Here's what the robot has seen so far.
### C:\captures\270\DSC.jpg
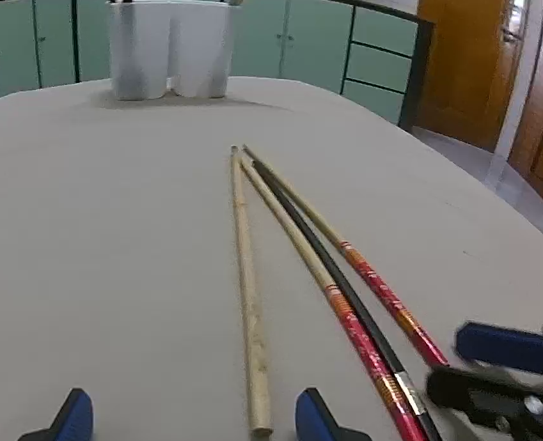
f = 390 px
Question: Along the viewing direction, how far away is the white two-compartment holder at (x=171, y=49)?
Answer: 0.432 m

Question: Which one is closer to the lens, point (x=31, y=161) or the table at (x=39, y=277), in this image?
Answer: the table at (x=39, y=277)

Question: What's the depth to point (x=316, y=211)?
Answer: 0.247 m

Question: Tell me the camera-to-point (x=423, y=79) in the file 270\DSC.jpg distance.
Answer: 2.187 m

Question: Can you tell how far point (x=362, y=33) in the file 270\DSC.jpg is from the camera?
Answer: 2.092 m

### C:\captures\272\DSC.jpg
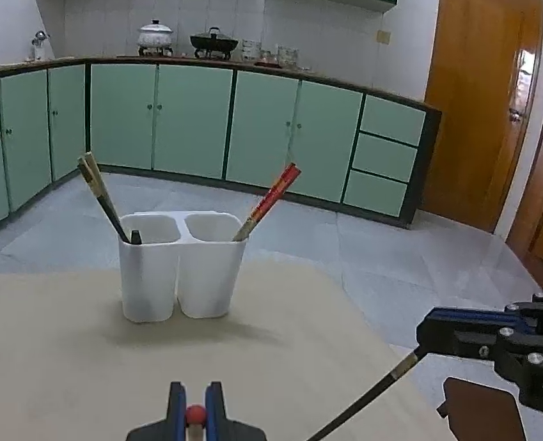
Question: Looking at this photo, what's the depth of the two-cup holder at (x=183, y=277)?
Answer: 0.469 m

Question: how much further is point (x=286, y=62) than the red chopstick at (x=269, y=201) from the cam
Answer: 1.792 m

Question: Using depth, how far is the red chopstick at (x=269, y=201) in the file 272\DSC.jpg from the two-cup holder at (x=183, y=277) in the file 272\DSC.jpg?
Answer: 0.140 m

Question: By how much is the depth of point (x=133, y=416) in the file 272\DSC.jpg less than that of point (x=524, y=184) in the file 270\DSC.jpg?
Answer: 2.055 m

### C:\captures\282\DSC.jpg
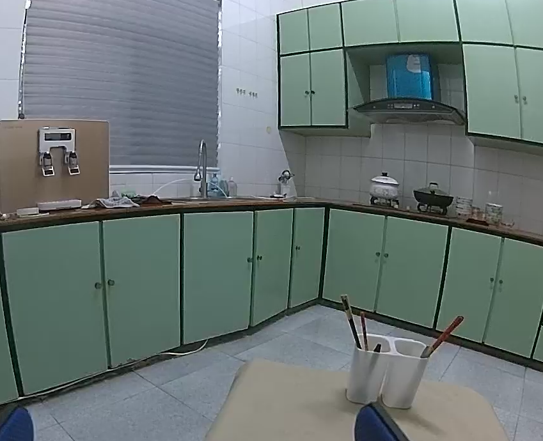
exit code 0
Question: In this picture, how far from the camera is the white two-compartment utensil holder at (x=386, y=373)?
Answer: 0.706 m

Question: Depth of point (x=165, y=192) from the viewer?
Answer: 2.455 m

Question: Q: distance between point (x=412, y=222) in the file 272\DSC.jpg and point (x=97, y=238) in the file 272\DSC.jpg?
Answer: 1.866 m

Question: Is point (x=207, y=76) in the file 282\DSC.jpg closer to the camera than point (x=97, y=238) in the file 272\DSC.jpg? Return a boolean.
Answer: false

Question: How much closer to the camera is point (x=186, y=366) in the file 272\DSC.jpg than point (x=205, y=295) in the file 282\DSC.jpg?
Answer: 1.623 m

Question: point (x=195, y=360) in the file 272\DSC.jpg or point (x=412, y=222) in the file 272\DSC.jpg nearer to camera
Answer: point (x=195, y=360) in the file 272\DSC.jpg

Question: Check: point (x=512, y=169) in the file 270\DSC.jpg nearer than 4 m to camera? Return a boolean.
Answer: true

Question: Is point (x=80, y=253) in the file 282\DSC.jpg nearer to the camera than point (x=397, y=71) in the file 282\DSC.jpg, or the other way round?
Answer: point (x=80, y=253) in the file 282\DSC.jpg

